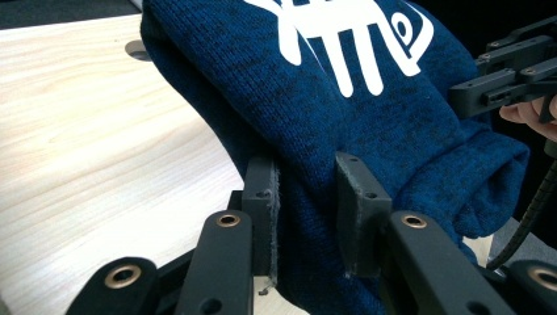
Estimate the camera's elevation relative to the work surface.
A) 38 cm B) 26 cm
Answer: B) 26 cm
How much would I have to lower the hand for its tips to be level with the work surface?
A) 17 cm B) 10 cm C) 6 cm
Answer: A) 17 cm
